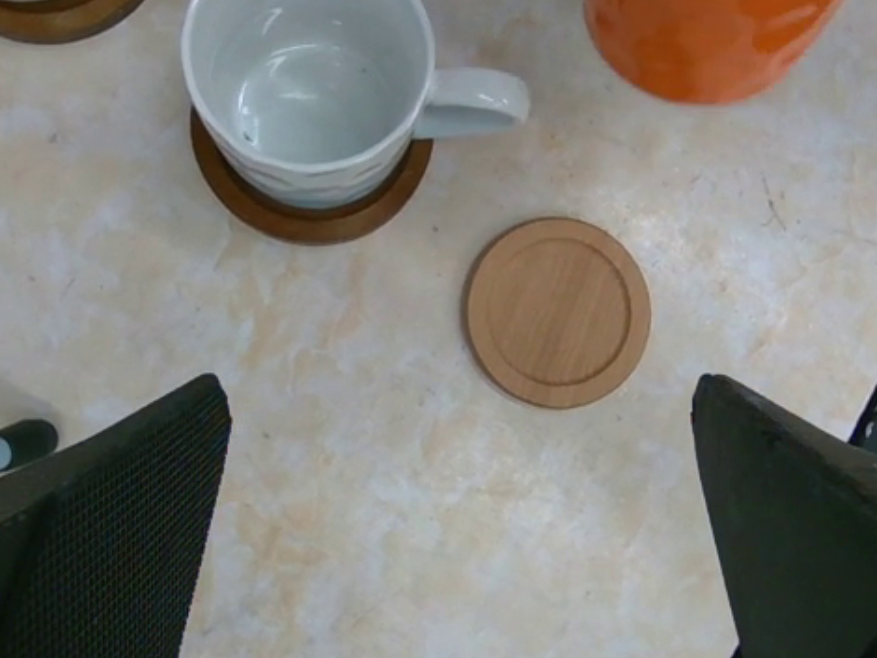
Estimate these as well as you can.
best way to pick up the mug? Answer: grip its handle, keeping it upright
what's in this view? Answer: A wrist or gripper camera looks down past two dark gripper fingers at a light mottled surface with an empty white mug on a brown coaster, a bare round wooden coaster, and part of a shiny orange object.
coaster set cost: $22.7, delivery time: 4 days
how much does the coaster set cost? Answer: The coaster set costs $22.7.
How far sideways must you move the gripper to be aligned with the white mug at <308, 69>? Answer: 0.069 metres to the left
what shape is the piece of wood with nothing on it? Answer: a flat round disc
Estimate how much forward motion is left before the fingertips draw even with the white mug at <308, 69>. Answer: Approximately 0.233 metres
